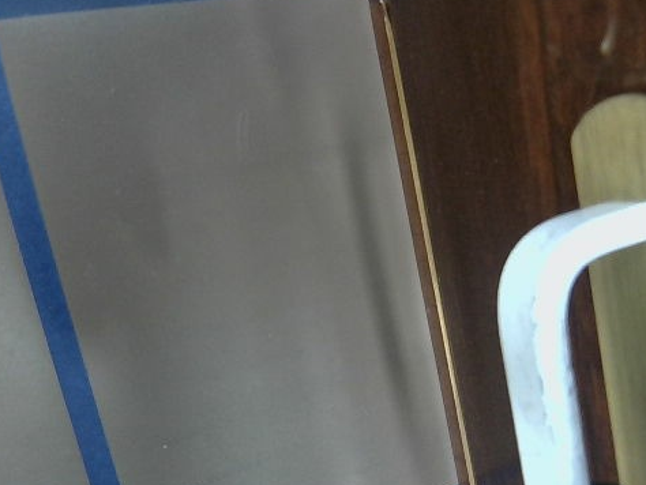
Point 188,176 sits 24.8 cm from the camera.
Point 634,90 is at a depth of 15.0 cm.
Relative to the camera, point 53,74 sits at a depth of 23.1 cm.
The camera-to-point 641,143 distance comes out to 14.4 cm.
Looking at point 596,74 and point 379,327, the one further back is point 379,327.
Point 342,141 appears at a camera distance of 26.9 cm.
